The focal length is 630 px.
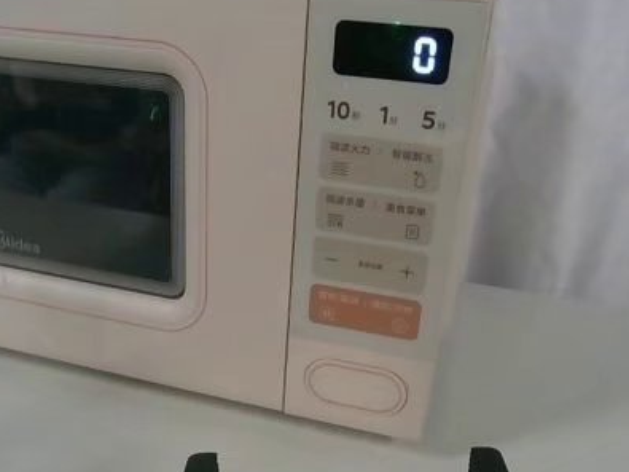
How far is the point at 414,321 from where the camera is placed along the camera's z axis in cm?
32.3

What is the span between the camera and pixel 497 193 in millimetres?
657

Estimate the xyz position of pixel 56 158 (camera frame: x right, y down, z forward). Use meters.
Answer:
(-0.146, -0.044, 0.356)

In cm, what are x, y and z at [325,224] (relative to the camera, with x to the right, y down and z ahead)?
(0.6, -0.6, 31.9)

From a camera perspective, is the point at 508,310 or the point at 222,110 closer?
the point at 222,110

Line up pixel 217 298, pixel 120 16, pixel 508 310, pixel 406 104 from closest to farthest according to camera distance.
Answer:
pixel 406 104
pixel 120 16
pixel 217 298
pixel 508 310

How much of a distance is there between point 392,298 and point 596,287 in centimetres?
42.0

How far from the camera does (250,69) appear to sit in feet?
1.001

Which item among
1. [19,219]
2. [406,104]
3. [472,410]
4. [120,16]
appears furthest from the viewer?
[472,410]

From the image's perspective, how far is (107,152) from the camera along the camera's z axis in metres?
0.346

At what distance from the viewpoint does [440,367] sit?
0.452 m

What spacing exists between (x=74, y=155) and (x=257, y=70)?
122 mm

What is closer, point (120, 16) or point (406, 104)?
point (406, 104)

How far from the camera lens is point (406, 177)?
0.301m

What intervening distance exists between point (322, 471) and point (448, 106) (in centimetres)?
20.4

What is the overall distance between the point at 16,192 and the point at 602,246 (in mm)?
546

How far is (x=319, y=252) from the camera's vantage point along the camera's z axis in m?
0.325

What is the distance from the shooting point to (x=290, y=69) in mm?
300

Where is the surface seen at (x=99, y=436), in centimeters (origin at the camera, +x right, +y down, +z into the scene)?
(-12.3, 11.4, 35.3)

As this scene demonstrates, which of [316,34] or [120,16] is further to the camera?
[120,16]

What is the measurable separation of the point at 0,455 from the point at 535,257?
53.0 centimetres

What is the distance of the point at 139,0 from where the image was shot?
30.9 centimetres

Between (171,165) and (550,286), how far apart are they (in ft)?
1.551
